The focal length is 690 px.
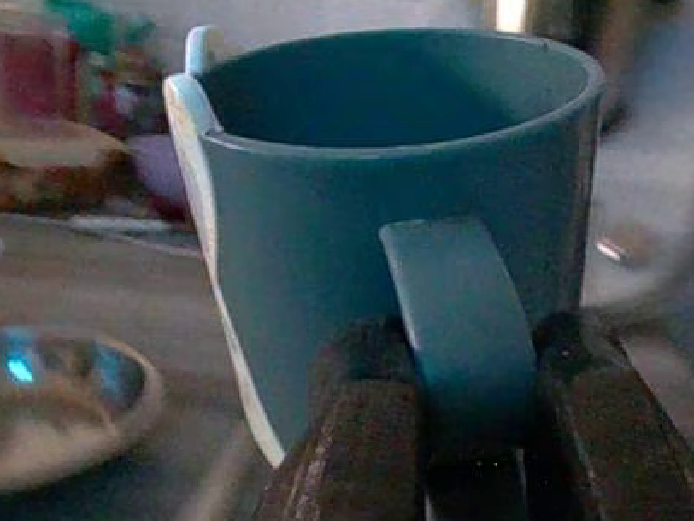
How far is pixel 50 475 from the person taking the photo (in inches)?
12.18

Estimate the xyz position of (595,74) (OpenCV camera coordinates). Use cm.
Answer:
(4.1, -3.1, 11.2)

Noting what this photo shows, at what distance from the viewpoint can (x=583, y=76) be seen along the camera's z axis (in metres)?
0.12

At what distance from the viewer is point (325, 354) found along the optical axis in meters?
0.09

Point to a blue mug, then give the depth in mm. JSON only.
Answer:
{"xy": [383, 193], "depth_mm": 91}

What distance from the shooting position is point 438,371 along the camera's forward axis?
7.6 centimetres

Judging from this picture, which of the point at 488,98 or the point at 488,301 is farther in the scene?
the point at 488,98

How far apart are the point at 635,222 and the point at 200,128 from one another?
48.6 centimetres

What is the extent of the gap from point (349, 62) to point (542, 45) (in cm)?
4.4

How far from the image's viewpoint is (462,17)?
60.8cm

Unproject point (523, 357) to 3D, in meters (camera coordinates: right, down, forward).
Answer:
(0.020, 0.011, 0.076)

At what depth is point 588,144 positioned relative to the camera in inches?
4.27

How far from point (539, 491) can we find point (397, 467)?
0.071 feet

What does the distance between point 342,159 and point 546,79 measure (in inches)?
2.49

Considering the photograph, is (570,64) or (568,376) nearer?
(568,376)

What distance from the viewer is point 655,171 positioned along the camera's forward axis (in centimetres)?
53.4

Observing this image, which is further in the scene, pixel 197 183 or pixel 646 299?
pixel 646 299

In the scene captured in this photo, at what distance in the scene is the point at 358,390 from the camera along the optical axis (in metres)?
0.07
